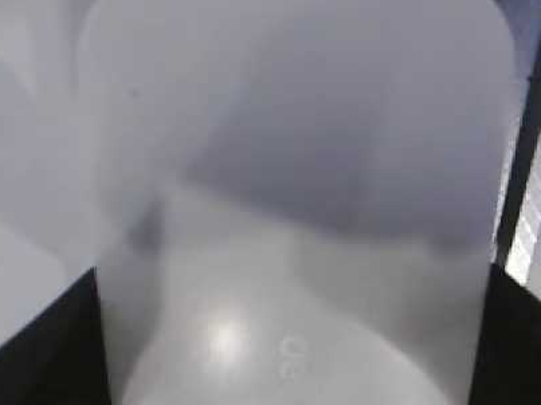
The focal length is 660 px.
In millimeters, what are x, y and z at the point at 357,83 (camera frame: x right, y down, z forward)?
(12, -17, 92)

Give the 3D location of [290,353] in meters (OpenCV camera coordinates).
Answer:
(0.003, 0.024, 0.108)

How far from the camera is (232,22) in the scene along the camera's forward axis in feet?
0.293

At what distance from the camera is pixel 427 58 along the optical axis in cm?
9.1

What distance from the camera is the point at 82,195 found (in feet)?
0.441

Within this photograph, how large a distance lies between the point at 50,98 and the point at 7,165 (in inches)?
0.68

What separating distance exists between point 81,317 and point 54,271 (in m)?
0.048

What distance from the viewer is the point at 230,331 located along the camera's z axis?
0.106 m

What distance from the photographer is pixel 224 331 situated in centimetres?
10.6

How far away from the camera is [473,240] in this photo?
3.94 inches

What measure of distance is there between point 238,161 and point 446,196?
0.103 ft

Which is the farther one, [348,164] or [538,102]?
[538,102]

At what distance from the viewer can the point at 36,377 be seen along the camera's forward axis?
0.084 m

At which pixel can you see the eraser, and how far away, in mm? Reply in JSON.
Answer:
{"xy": [294, 110], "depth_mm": 93}

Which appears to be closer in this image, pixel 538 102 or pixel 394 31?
pixel 394 31

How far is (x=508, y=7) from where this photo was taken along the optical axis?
0.370ft

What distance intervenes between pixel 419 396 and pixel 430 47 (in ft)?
0.192

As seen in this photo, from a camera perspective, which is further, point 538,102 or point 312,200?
point 538,102
